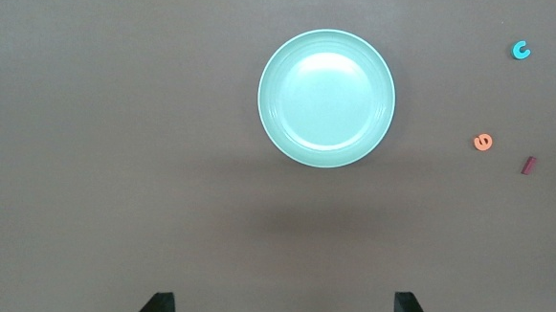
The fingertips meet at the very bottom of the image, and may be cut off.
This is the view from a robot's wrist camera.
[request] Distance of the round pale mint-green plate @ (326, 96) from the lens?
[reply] ~55.3 centimetres
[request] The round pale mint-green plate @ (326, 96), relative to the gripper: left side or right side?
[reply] right
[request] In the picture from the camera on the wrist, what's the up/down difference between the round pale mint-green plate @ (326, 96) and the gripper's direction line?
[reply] up: 12.3 centimetres
